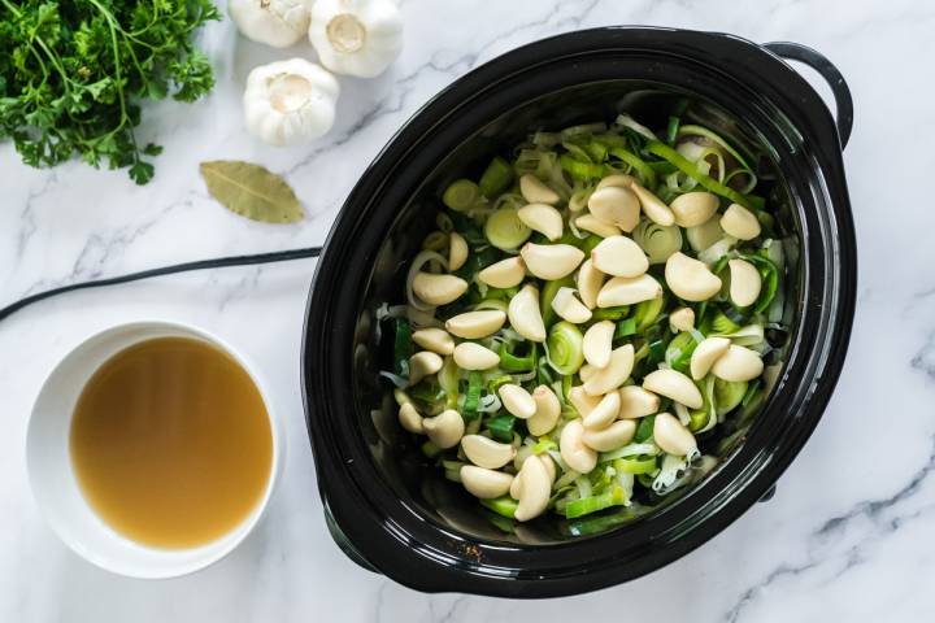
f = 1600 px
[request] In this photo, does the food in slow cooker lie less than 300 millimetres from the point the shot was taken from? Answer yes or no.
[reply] No
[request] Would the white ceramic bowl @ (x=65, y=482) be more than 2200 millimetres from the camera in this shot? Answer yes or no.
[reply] No
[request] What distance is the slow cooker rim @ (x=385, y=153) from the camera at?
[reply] Around 793 millimetres
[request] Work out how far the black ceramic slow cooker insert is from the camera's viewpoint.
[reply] Around 815 millimetres
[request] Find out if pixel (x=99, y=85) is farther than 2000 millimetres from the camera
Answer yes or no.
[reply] No
